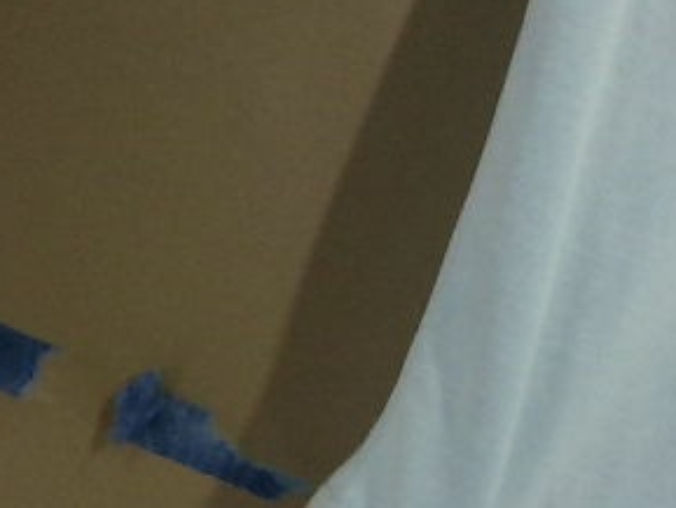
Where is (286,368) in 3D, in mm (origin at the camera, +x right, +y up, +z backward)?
(-9, -19, -186)

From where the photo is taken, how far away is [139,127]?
17.8 cm

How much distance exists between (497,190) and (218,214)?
0.158ft

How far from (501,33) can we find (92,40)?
70 mm

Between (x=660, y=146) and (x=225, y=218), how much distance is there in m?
0.078

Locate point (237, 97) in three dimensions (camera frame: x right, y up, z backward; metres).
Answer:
(-0.017, 0.026, -0.181)

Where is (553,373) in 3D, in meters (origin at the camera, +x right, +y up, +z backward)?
(0.038, -0.021, -0.193)

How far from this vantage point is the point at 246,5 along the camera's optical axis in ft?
0.589

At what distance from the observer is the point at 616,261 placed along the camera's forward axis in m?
0.194

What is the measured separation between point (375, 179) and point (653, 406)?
0.214 feet

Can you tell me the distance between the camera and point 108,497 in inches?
7.18

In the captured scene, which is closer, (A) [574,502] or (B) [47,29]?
(B) [47,29]

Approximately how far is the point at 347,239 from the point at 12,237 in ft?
0.182

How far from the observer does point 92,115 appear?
0.580ft

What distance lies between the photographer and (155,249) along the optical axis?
0.592 ft

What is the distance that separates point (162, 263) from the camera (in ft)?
0.593

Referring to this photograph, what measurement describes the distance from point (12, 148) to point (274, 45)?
4.6 centimetres

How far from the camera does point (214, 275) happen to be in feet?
0.599

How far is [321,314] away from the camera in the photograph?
18.6 cm
